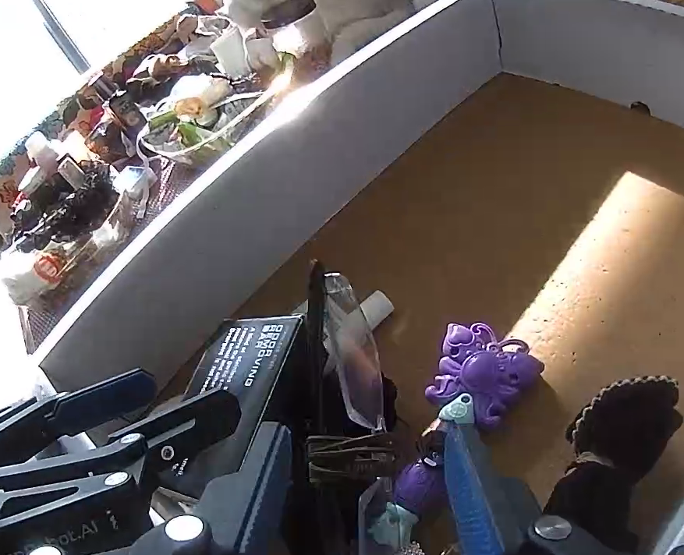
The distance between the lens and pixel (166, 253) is 28.7 cm.
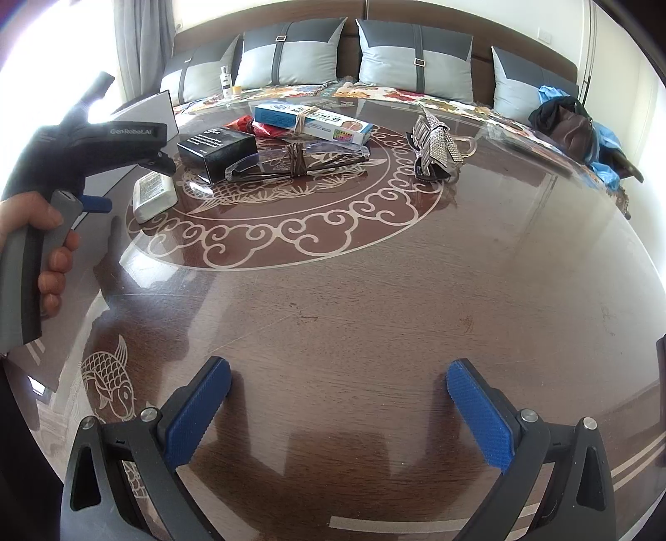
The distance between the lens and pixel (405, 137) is 29.4 cm.
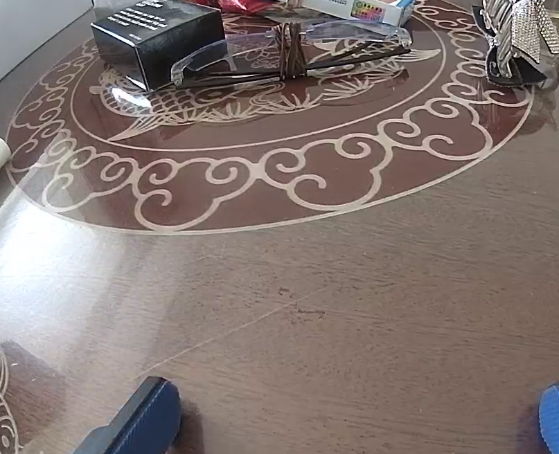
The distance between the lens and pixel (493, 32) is 22.5 cm.
